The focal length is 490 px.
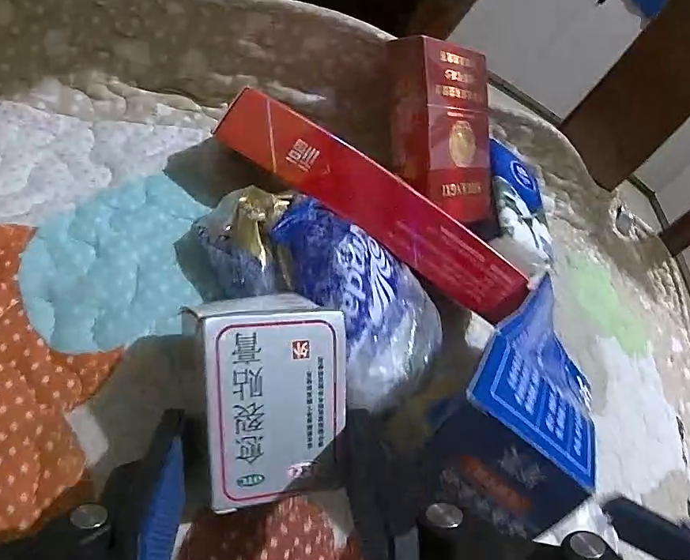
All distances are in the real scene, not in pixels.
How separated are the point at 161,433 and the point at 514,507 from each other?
93 mm

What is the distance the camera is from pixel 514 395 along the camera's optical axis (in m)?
0.117

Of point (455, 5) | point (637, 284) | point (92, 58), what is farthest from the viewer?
point (637, 284)

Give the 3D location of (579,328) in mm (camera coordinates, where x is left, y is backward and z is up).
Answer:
(-146, -274, -28)

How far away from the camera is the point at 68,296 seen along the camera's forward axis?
0.131 meters

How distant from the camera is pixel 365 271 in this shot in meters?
0.147

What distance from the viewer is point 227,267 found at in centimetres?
14.8

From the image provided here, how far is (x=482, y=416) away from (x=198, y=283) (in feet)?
0.325

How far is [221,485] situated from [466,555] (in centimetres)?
5.6

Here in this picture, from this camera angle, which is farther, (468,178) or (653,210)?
(653,210)

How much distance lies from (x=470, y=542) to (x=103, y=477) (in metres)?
0.094

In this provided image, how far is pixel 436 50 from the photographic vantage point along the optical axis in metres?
0.196

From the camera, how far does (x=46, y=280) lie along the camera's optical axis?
0.129 m

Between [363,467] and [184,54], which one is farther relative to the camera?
[184,54]

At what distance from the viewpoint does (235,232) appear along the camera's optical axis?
0.486 ft

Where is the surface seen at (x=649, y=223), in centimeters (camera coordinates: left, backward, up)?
(-144.3, -195.1, 27.2)

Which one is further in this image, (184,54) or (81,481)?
(184,54)

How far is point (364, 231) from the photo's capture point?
0.508 ft

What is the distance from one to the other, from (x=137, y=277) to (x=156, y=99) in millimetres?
95

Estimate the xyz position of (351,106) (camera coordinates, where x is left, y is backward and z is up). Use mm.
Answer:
(-5, -232, 87)

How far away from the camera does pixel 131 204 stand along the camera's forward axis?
162 millimetres

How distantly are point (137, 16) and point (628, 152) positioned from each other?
0.335 meters

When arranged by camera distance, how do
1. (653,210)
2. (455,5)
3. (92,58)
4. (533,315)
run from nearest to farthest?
(533,315)
(92,58)
(455,5)
(653,210)
